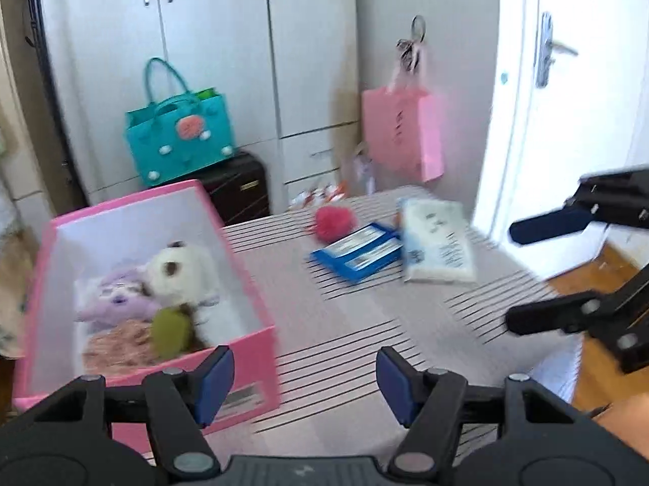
A box must be placed so both the white tissue pack and the purple plush near <118, 299> are to its right in the image. Which one should it sit just beside, the purple plush near <118, 299> or the white tissue pack?
(1) the purple plush
(2) the white tissue pack
Answer: (1)
To move the view from the blue packet near <358, 253> over to the purple plush near <118, 299>, should the camera pan left or right?
(1) left
(2) right
Answer: (1)
What sign is the white plush near <179, 268>'s horizontal offset from centre if rightward counts as positive, negative or positive?
(1) positive
(2) negative
Answer: (2)
Suppose someone rolled the blue packet near <358, 253> directly at the white plush near <179, 268>. Would it head toward the left or right of the photo?
(1) left
(2) right
Answer: (1)
